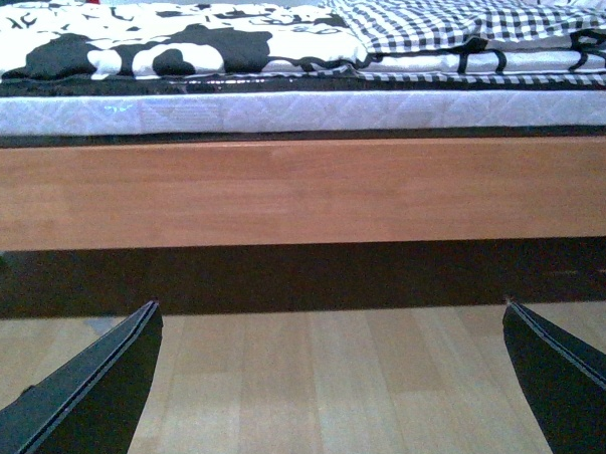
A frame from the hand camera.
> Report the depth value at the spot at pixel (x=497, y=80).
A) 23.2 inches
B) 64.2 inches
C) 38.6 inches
A
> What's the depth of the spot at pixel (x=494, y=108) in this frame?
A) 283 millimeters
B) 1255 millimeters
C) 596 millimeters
C
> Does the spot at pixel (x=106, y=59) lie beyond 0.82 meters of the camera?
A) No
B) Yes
A
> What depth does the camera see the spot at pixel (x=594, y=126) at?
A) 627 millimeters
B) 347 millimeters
A
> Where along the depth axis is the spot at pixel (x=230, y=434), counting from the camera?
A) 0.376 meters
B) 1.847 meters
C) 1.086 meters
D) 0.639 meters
D
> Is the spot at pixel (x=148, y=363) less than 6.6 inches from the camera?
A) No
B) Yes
B
